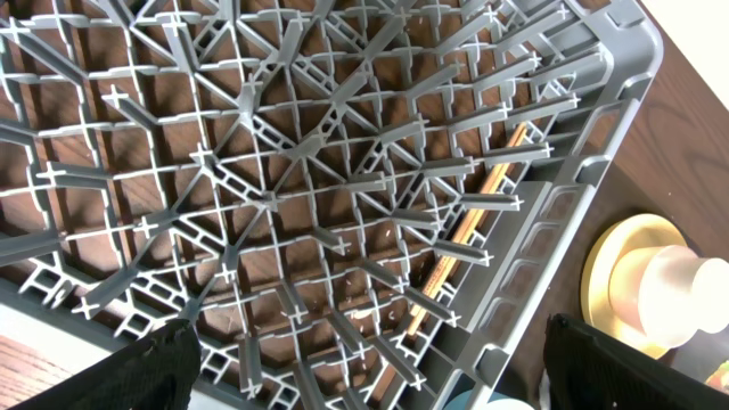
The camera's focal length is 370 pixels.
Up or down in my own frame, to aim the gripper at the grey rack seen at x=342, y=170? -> down
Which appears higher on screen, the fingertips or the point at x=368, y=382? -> the fingertips
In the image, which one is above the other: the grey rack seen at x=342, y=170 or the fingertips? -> the grey rack seen at x=342, y=170
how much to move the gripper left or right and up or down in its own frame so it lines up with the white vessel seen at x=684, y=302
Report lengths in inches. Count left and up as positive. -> [-12.7, -7.1]
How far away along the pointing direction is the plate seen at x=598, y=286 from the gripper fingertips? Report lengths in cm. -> 26.8
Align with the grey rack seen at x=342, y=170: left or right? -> left
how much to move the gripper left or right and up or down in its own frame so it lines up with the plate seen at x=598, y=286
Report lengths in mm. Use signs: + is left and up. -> [-267, -197]
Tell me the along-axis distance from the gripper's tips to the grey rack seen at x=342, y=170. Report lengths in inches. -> 9.4
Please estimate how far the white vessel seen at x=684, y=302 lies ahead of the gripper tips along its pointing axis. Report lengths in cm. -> 22.1
